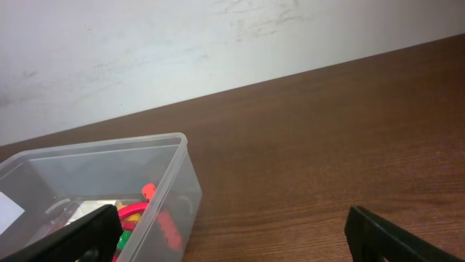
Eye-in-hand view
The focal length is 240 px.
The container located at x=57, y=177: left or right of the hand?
Left.
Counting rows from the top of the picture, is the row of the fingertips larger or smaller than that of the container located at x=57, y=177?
Larger.
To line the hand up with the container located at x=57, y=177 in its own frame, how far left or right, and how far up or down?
Left by 291 millimetres, down by 163 millimetres.
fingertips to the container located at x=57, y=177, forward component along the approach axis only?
~247 millimetres.
